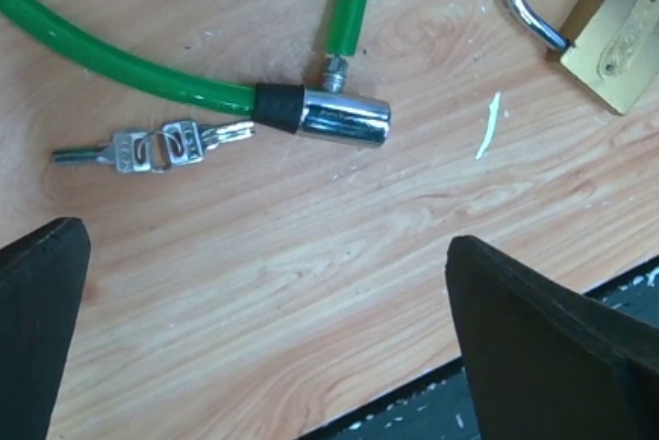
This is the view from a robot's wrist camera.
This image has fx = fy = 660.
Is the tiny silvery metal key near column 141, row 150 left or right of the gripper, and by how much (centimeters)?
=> Left: 5.4cm.
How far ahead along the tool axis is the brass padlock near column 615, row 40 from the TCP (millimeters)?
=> 165mm.
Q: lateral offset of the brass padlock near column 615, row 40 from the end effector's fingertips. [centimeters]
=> Right: 16.5cm.
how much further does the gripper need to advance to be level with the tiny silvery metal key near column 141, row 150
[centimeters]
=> 9.6cm.
